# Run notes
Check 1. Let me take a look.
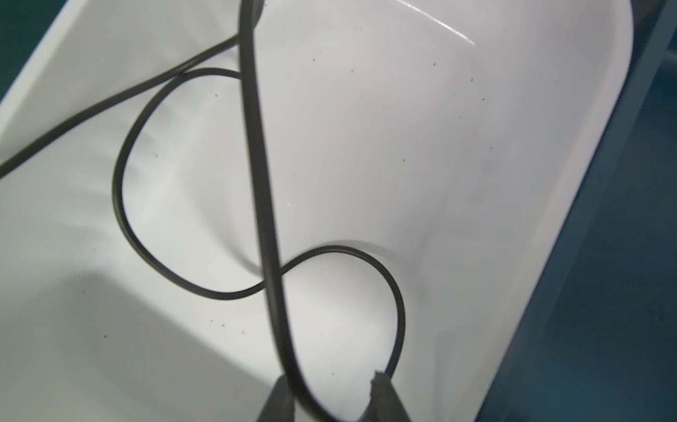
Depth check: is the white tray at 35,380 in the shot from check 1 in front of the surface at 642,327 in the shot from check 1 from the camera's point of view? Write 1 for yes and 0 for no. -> 1
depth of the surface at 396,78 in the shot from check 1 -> The depth is 16.4 centimeters.
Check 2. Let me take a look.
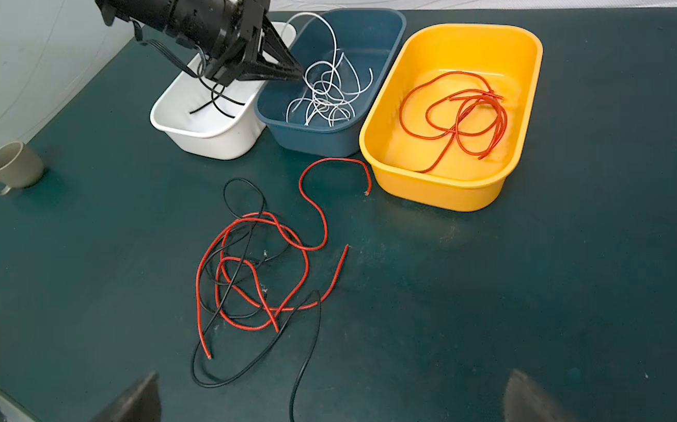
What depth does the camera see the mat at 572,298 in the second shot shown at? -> Depth: 31.8 centimeters.
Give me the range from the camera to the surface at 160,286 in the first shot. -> About 15.8 centimeters from the camera.
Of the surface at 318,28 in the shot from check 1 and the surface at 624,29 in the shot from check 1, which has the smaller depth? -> The surface at 624,29 in the shot from check 1 is closer.
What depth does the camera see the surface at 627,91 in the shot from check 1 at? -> It's about 9.9 centimeters away.
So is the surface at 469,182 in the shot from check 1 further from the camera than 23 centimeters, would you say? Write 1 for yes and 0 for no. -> 0
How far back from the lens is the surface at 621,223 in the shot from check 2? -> The camera is 34.2 centimeters from the surface at 621,223 in the shot from check 2.
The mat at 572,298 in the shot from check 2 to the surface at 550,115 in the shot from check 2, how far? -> About 22.0 centimeters.
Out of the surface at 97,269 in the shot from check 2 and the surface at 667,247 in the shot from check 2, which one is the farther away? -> The surface at 97,269 in the shot from check 2 is the more distant one.
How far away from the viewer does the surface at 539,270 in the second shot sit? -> It's 33.5 centimeters away.
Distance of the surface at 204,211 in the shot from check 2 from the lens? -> It's roughly 46.8 centimeters from the lens.
